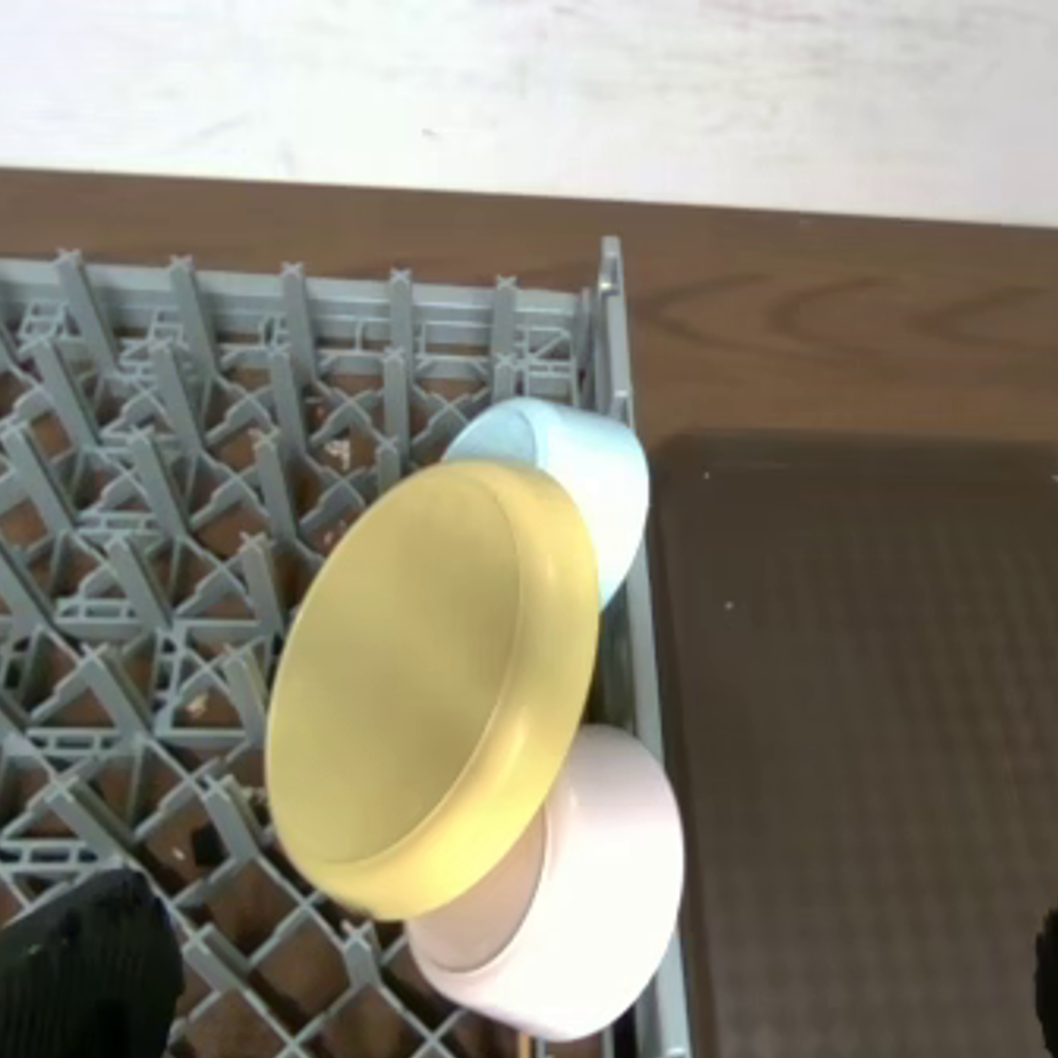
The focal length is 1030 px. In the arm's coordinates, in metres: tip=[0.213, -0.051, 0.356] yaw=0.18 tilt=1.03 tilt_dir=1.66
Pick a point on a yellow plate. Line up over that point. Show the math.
Yellow plate: at (432, 675)
Going straight down, the gripper lands: below the picture
Offset right in the picture: about -0.026 m
Offset up in the picture: about 0.138 m
Picture right, in the arm's axes = (cos(yaw), sin(yaw)) = (cos(0.18), sin(0.18)) = (0.984, 0.179)
Picture up, in the arm's axes = (-sin(yaw), cos(yaw)) = (-0.179, 0.984)
Move = offset right * picture right + offset up * picture up = -0.026 * (0.984, 0.179) + 0.138 * (-0.179, 0.984) = (-0.050, 0.131) m
Goal = tip + move = (0.213, -0.051) + (-0.050, 0.131) = (0.163, 0.080) m
Distance to move = sqrt((-0.050)^2 + 0.131^2) = 0.140 m
Lined up already (within 0.02 m)? 0.140 >= 0.02, so no
